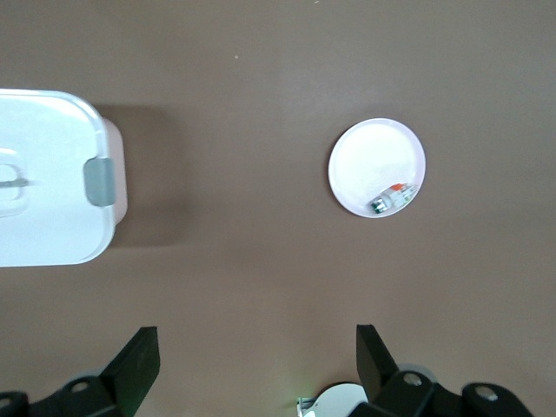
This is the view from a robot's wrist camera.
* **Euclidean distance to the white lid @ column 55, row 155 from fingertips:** 43.5 cm
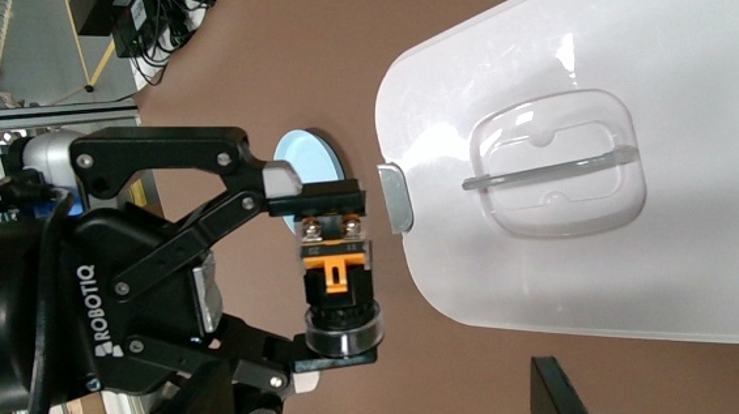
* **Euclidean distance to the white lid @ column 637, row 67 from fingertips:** 23.6 cm
